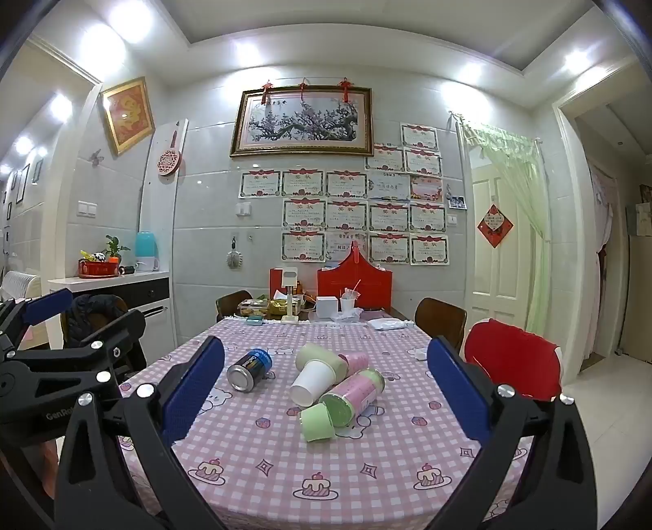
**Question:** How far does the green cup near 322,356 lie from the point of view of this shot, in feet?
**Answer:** ~2 feet

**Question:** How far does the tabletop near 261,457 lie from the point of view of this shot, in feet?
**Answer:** ~1 foot

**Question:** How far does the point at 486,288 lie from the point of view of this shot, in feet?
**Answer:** ~7 feet

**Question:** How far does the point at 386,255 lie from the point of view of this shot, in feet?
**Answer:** ~5 feet

